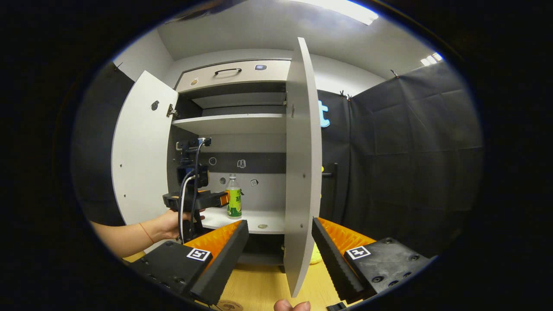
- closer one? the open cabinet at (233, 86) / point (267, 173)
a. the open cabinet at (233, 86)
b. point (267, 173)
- a.
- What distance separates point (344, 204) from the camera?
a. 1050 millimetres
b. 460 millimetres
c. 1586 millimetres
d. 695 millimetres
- a.
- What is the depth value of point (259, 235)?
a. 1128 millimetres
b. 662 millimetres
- b.
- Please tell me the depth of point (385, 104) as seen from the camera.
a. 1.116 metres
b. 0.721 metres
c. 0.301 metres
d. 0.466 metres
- b.
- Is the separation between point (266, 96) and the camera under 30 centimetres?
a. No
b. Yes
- a.
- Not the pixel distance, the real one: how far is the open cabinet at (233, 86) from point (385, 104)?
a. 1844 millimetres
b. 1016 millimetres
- b.
